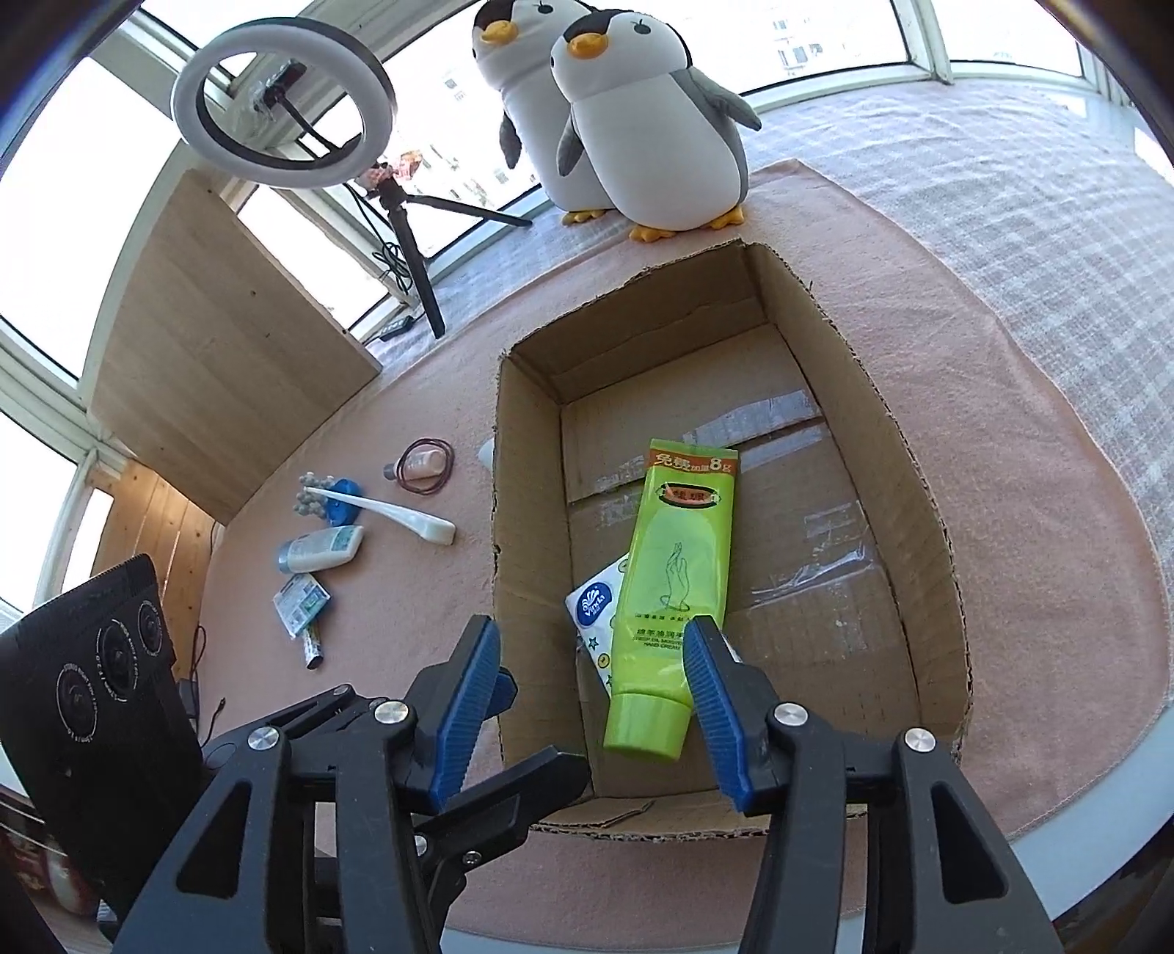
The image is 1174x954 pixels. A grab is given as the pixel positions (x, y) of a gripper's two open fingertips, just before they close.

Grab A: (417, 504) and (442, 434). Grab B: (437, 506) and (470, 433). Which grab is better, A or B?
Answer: A

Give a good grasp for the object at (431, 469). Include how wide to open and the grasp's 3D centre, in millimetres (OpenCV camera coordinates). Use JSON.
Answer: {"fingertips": [[412, 503], [440, 434]], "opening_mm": 65, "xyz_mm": [-137, -35, 363]}

